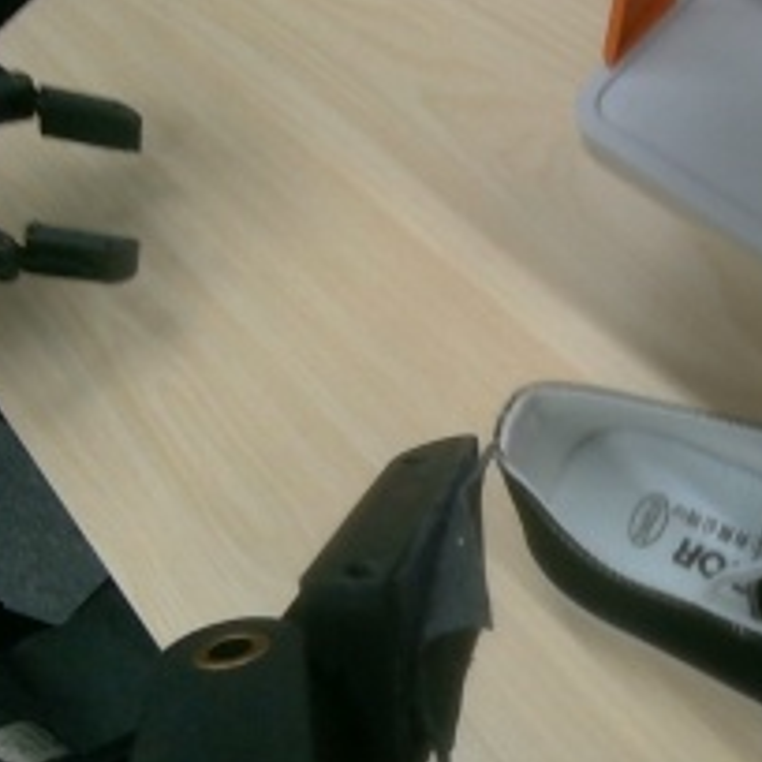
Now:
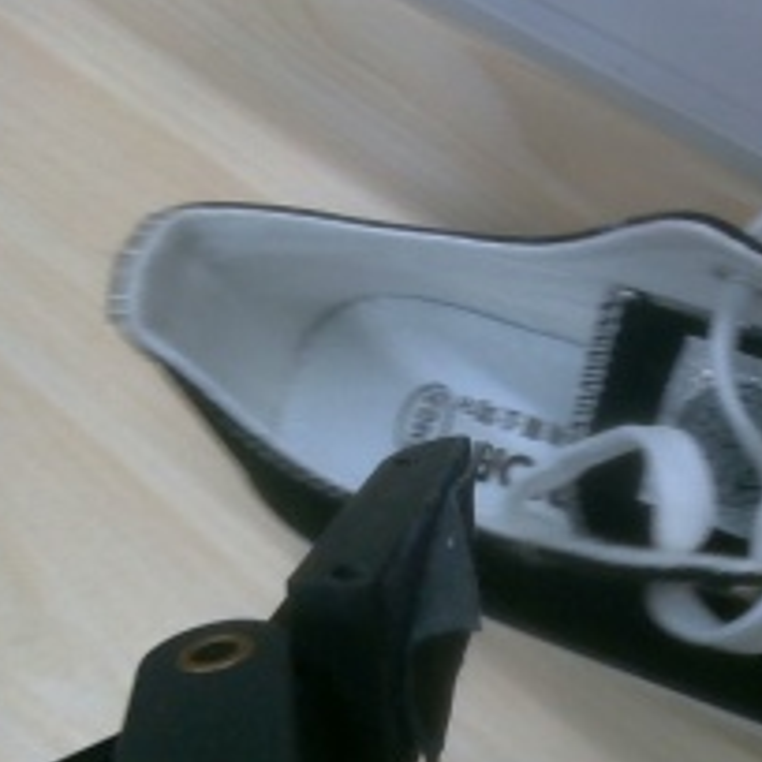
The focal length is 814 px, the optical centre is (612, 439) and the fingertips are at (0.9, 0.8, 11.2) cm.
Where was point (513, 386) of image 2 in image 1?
[716, 503]
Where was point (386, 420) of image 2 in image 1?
[622, 516]
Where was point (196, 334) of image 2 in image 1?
[524, 458]
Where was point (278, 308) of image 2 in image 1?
[563, 436]
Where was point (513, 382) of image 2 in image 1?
[717, 500]
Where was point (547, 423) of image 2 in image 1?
[735, 531]
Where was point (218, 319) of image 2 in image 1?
[534, 446]
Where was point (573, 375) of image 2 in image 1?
out of view
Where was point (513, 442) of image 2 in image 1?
[710, 541]
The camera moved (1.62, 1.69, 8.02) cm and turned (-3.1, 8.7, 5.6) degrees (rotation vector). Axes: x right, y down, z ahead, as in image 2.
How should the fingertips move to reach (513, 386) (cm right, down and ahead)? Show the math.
In image 1: (716, 503)
Lens distortion: small
With the camera's turn undone = (716, 503) rotated by (3.1, -8.7, -5.6) degrees = (595, 454)
Shift in x = 595 - 513 = 82 px
Pixels from centre = 595 - 612 = -17 px
Depth = (focal length * move right - pixels from centre * move ahead) / shift = (814 * 1.62 - (-17) * 8.02) / 82 = (1318.68 - (-136.34)) / 82 = 1455.02 / 82 = 17.7 cm
Right of the camera = (x - centre x) * depth / focal length = (513 - 612) * 17.7 / 814 = -2.2 cm
Down from the camera = (y - centre y) * depth / focal length = (386 - 439) * 17.7 / 814 = -1.2 cm
Offset = (right, down, depth) - fingertips = (-2.2, -1.2, 17.7) - (0.9, 0.8, 11.2) = (-3.1, -2.0, 6.5) cm
If I closed now, would that point be between the fingertips? no
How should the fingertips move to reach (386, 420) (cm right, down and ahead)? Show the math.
In image 1: (622, 516)
Lens distortion: small
With the camera's turn undone = (622, 516) rotated by (3.1, -8.7, -5.6) degrees = (503, 477)
Shift in x = 503 - 386 = 117 px
Pixels from centre = 503 - 612 = -109 px
Depth = (focal length * move right - pixels from centre * move ahead) / shift = (814 * 1.62 - (-109) * 8.02) / 117 = (1318.68 - (-874.18)) / 117 = 2192.86 / 117 = 18.7 cm
Right of the camera = (x - centre x) * depth / focal length = (386 - 612) * 18.7 / 814 = -5.2 cm
Down from the camera = (y - centre y) * depth / focal length = (420 - 439) * 18.7 / 814 = -0.4 cm
Offset = (right, down, depth) - fingertips = (-5.2, -0.4, 18.7) - (0.9, 0.8, 11.2) = (-6.1, -1.2, 7.5) cm
If I closed now, would that point be between the fingertips? no
